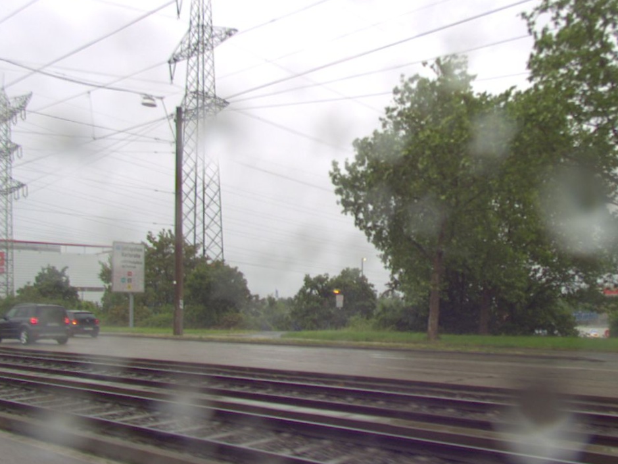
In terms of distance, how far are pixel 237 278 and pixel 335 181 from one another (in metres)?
21.9

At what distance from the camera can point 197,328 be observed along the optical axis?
164 ft

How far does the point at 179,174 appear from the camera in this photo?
35518 mm

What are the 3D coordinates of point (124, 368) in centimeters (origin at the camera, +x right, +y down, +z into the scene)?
(-488, 353, 1741)

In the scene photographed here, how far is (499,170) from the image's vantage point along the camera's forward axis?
24.1 meters

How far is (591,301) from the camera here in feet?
132

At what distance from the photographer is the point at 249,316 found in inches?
2324

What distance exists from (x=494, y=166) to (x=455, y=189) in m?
1.74

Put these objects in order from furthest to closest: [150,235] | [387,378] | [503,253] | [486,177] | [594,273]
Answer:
[150,235]
[594,273]
[503,253]
[486,177]
[387,378]

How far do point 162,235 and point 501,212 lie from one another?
36222mm

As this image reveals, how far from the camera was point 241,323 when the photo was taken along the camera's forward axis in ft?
160

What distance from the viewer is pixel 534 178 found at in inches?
960

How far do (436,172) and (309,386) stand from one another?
18.3 metres

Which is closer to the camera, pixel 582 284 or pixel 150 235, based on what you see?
pixel 582 284

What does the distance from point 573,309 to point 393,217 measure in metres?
28.0

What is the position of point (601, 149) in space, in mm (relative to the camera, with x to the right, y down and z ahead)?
(9902, -2691, 22054)

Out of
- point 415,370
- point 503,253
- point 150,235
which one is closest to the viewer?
point 415,370

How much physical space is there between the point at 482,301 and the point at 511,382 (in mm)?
31999

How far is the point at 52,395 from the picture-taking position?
11.9 m

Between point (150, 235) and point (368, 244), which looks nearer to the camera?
point (368, 244)

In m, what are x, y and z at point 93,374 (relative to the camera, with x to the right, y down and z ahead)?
(-5.45, 3.53, 16.65)

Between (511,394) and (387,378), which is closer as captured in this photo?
(511,394)

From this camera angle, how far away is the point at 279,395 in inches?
471
